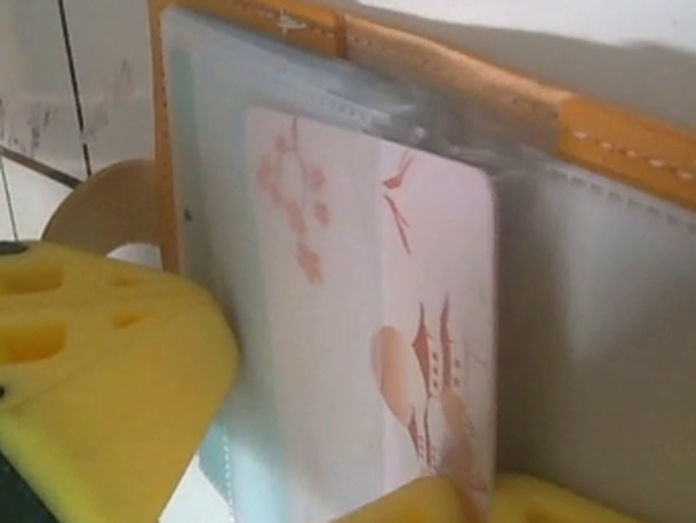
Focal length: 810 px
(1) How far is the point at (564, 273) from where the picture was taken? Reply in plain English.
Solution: Estimated at 7.9 centimetres.
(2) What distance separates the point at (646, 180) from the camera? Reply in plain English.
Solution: Roughly 6.9 centimetres from the viewpoint.
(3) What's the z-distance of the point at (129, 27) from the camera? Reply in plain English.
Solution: I'd estimate 17.4 centimetres.
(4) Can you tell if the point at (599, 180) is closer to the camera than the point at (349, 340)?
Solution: yes
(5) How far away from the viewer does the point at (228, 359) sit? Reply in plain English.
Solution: The depth is 13.6 centimetres.
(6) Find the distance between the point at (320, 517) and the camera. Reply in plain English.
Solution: Its depth is about 12.6 centimetres.
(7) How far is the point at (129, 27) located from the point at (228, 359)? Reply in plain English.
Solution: Around 8.0 centimetres.
